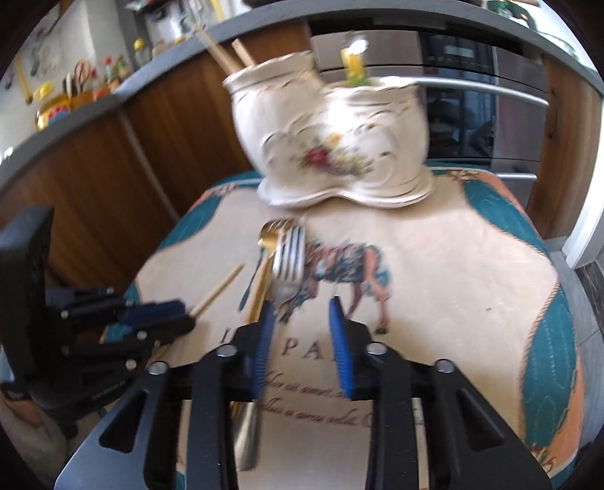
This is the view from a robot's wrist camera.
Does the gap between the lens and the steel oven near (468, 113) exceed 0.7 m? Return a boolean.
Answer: True
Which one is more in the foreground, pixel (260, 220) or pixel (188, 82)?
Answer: Pixel (260, 220).
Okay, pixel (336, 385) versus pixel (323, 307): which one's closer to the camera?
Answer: Pixel (336, 385).
